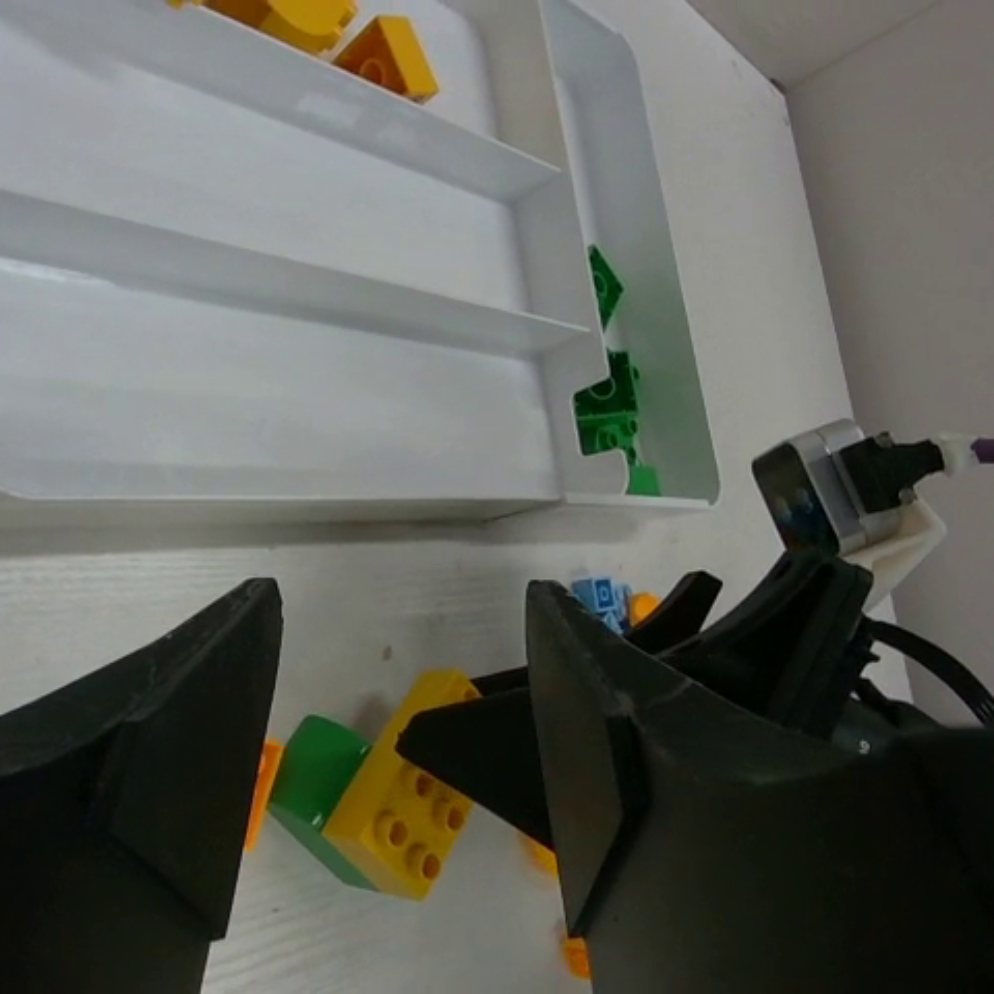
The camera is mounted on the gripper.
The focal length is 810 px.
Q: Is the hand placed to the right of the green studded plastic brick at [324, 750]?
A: yes
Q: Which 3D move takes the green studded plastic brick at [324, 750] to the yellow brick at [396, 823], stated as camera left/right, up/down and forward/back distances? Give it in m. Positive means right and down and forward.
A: (+0.023, +0.017, -0.015)
